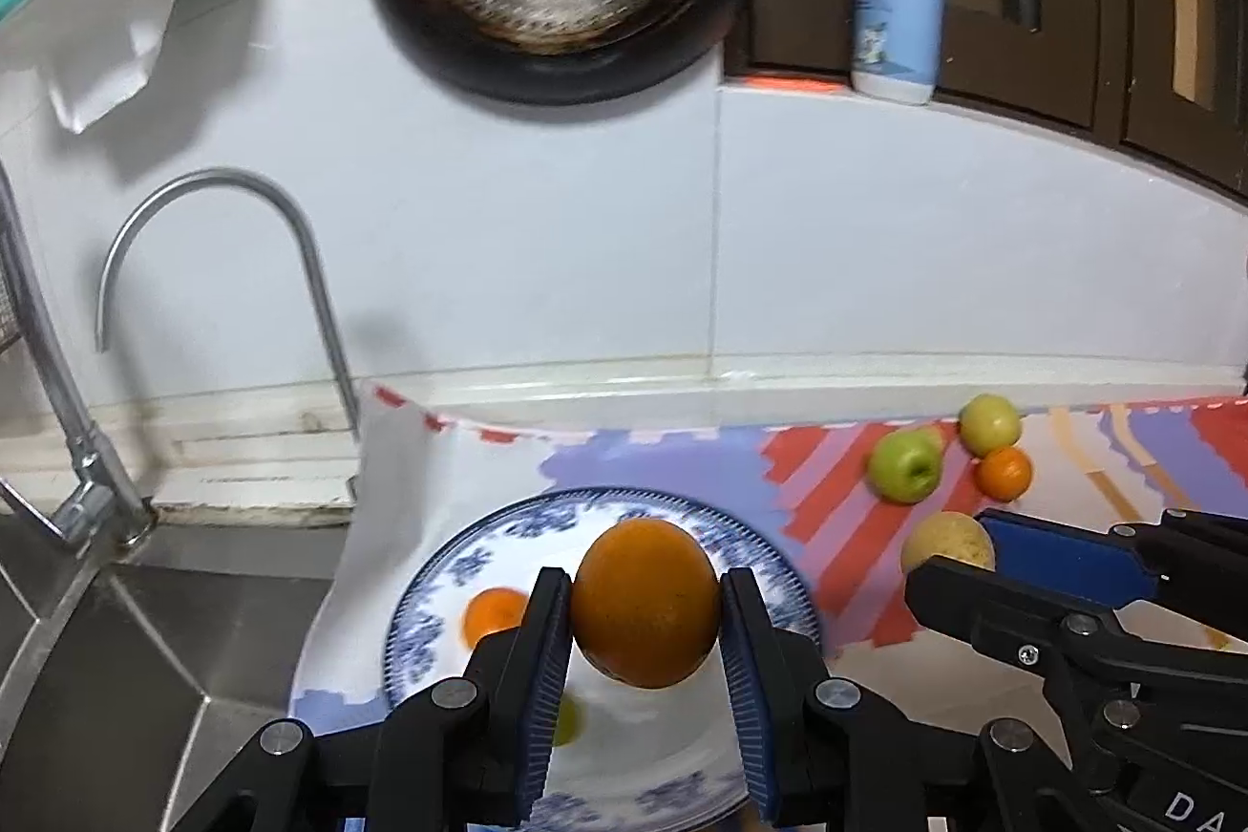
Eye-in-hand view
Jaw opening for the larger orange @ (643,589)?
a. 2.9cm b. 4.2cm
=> a
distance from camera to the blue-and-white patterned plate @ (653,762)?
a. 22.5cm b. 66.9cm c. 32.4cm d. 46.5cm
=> a
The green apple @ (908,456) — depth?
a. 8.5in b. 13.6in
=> b
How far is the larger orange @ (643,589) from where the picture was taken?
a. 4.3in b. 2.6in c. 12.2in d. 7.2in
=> a
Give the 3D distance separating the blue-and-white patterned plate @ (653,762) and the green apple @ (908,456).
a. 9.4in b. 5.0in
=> a
